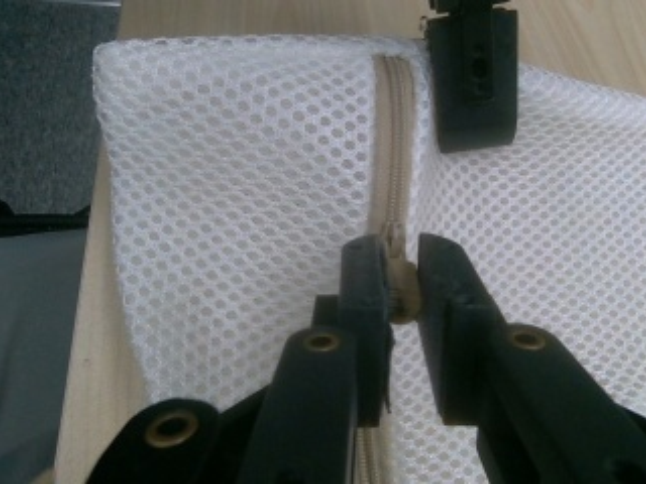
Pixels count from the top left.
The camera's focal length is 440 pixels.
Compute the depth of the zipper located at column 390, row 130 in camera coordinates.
about 11.7 centimetres
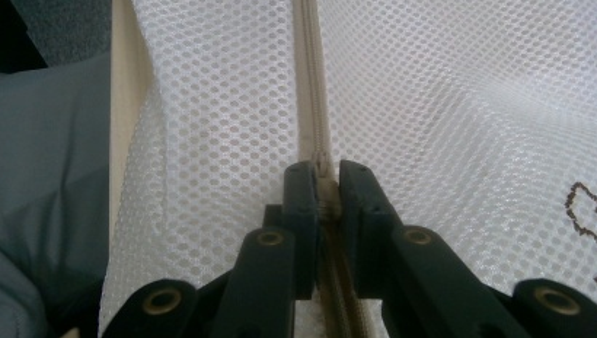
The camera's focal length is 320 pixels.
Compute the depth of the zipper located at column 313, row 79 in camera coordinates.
about 12.6 centimetres
